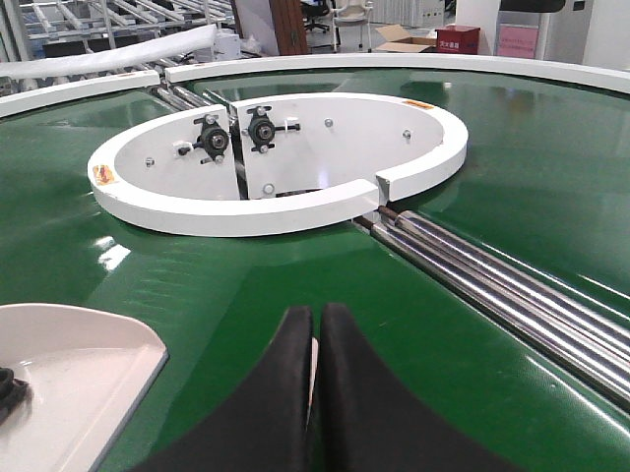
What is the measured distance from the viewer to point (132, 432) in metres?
0.365

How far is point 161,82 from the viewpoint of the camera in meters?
1.486

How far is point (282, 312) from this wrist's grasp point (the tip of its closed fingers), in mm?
366

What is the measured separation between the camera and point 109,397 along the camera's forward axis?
0.396 m

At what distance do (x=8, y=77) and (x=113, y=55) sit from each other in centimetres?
38.0

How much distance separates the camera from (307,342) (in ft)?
0.343

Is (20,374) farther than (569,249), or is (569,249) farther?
(569,249)

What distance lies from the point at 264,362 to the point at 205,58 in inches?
79.17

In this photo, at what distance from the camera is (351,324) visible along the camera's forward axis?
0.116 metres

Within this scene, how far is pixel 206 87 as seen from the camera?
57.20 inches

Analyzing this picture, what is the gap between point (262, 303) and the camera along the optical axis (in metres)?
0.493

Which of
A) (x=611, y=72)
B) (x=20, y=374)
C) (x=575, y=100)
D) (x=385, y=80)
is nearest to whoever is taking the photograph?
(x=20, y=374)

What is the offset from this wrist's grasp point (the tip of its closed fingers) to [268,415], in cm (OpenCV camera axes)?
(-0.8, 0.1, -4.4)

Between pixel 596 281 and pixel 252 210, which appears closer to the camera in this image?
pixel 596 281

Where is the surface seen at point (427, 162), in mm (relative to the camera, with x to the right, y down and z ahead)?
(162, -83, 707)

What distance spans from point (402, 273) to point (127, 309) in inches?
11.33

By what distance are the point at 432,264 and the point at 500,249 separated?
8.7 centimetres

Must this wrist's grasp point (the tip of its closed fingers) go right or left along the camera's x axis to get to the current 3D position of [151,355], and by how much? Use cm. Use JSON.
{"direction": "left", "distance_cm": 14.3}

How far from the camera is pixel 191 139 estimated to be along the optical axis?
1019mm

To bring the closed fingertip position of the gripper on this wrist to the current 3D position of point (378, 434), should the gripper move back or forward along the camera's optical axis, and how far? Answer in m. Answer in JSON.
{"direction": "back", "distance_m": 0.049}

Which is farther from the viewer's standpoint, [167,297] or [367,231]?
[367,231]

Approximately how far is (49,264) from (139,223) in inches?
4.48

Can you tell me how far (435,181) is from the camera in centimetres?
70.6

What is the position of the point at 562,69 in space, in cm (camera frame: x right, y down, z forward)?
(63.5, -38.8, 126.6)

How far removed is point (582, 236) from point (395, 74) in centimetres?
101.0

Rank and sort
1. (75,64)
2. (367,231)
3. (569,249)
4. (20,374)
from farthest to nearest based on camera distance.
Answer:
(75,64), (367,231), (569,249), (20,374)

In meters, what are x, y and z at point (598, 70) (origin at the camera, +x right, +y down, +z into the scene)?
(0.705, -0.373, 1.225)
